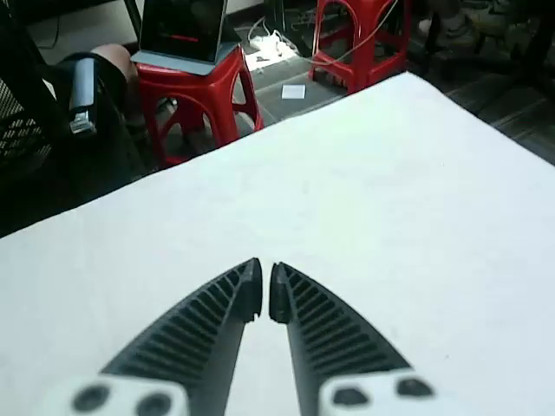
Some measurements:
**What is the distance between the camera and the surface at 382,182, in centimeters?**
Approximately 38.5 centimeters.

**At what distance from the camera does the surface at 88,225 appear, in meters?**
Approximately 0.363 meters.

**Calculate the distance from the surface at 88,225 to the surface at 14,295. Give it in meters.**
Approximately 0.081 meters.

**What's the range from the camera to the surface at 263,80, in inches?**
Approximately 73.6 inches.

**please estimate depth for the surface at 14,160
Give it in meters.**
Approximately 0.619 meters.

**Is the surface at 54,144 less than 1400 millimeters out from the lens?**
Yes.

